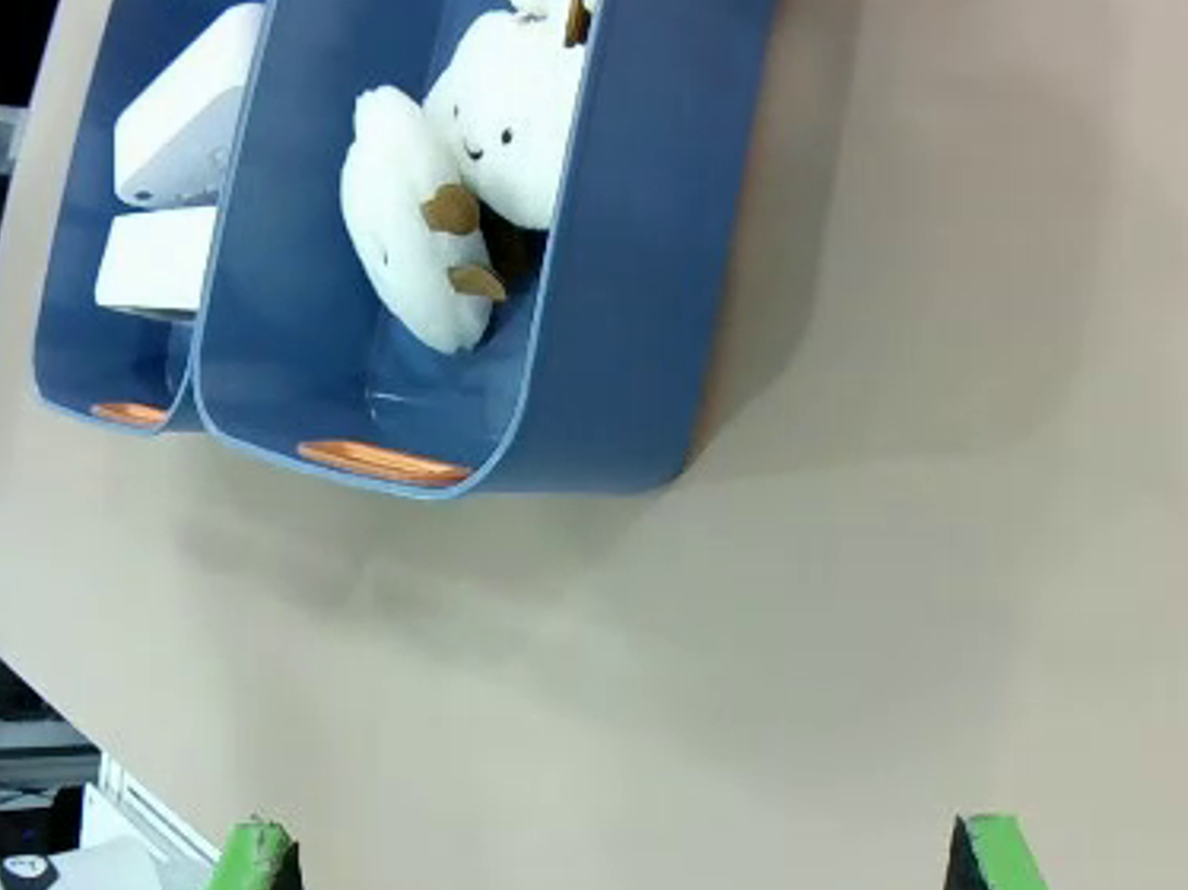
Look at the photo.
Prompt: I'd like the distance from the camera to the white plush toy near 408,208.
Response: Depth: 16.0 in.

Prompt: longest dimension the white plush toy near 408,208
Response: Probably 4.1 in.

